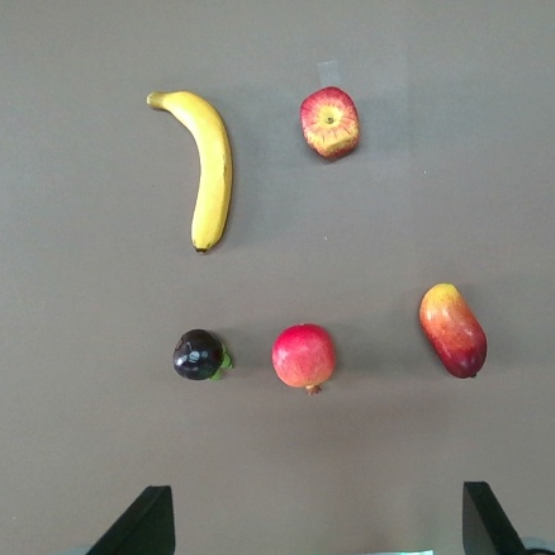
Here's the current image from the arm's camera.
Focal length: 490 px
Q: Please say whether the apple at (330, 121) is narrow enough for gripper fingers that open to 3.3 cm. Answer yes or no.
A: No
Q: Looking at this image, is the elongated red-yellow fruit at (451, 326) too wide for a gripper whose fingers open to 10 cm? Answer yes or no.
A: No
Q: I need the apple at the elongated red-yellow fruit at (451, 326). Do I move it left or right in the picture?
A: Right
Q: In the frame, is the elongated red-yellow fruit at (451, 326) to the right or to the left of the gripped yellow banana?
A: Right
